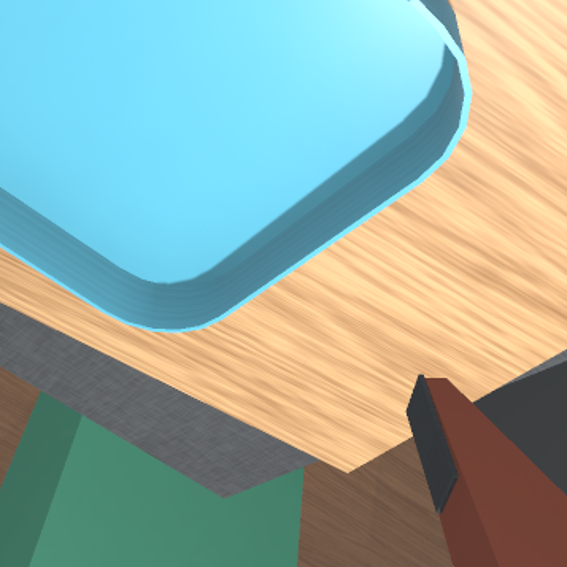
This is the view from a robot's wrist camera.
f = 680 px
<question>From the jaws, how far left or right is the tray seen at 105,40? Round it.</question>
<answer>left by 0.02m</answer>
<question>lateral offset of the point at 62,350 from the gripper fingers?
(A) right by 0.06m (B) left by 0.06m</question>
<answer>B</answer>
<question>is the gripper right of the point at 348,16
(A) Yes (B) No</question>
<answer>B</answer>
